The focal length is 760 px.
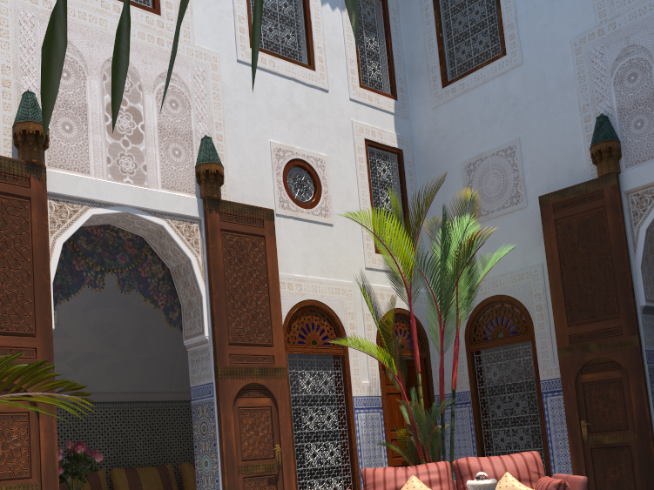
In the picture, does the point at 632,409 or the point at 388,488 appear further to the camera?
the point at 632,409

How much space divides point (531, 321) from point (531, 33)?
2203 mm

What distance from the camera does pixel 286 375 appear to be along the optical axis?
17.0 ft

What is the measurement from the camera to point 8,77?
14.7ft

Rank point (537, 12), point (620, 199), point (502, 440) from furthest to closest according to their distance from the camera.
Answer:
point (502, 440), point (537, 12), point (620, 199)

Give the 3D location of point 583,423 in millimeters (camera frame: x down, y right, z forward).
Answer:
(1240, 1787, 5256)

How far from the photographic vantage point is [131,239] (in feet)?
16.5

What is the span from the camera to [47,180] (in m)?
4.44

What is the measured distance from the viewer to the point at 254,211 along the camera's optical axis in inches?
212

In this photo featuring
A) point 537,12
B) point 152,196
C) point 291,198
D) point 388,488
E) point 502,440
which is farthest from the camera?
point 502,440

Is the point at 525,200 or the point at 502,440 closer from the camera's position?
the point at 525,200

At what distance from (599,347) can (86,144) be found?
3616mm

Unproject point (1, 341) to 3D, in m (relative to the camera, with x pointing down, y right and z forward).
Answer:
(0.50, -1.71, 3.92)

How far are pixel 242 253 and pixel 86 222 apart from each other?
1045 millimetres

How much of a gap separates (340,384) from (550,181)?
2.17 meters

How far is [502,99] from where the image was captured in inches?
248

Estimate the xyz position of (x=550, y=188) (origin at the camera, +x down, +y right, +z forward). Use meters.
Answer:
(-0.41, 1.66, 5.86)

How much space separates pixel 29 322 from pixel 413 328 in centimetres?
256

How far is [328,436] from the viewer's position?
8.42m

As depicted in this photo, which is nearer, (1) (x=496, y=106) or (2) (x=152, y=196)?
(2) (x=152, y=196)

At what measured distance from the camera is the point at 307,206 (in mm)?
5843

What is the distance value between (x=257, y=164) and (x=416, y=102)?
1.99m

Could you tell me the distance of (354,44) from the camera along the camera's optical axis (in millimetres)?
6696
